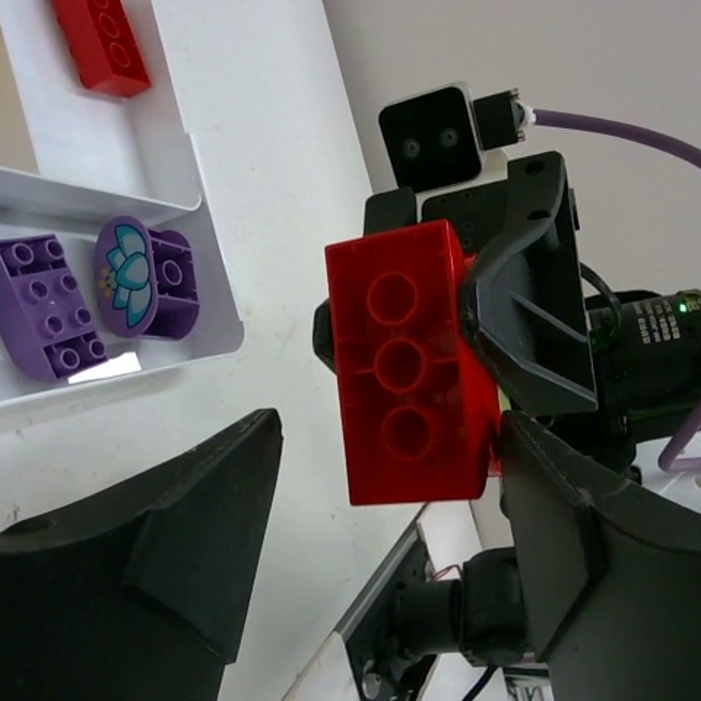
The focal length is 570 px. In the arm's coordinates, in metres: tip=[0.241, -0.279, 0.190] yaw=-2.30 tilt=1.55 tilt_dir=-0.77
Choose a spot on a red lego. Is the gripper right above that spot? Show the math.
Red lego: at (421, 412)
Going straight down, the gripper lands at: (396, 420)
Error right in the image ~ -0.012 m (as if seen from straight overhead; perspective puts the point's pixel right of the landing spot)
Error up in the image ~ -0.007 m
Image right, in the arm's axes = (cos(yaw), sin(yaw)) = (cos(-2.30), sin(-2.30)) = (-0.666, -0.746)
Image up, in the arm's axes = (-sin(yaw), cos(yaw)) = (0.746, -0.666)
Move = error right * image right + error up * image up = -0.012 * (-0.666, -0.746) + (-0.007) * (0.746, -0.666) = (0.003, 0.014) m
New position = tip + move = (0.241, -0.279) + (0.003, 0.014) = (0.244, -0.265) m
Length of the move = sqrt(0.003**2 + 0.014**2) = 0.014 m
Lined up (within 0.02 m)? 0.014 < 0.02, so yes
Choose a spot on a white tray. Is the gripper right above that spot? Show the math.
White tray: at (113, 156)
Going straight down, the gripper lands at: (396, 420)
Error right in the image ~ -0.013 m
Error up in the image ~ 0.214 m
Image right, in the arm's axes = (cos(yaw), sin(yaw)) = (cos(-2.30), sin(-2.30)) = (-0.666, -0.746)
Image up, in the arm's axes = (-sin(yaw), cos(yaw)) = (0.746, -0.666)
Move = error right * image right + error up * image up = -0.013 * (-0.666, -0.746) + 0.214 * (0.746, -0.666) = (0.168, -0.133) m
New position = tip + move = (0.241, -0.279) + (0.168, -0.133) = (0.409, -0.412) m
Length of the move = sqrt(0.168**2 + (-0.133)**2) = 0.214 m
Lined up (within 0.02 m)? 0.214 >= 0.02, so no
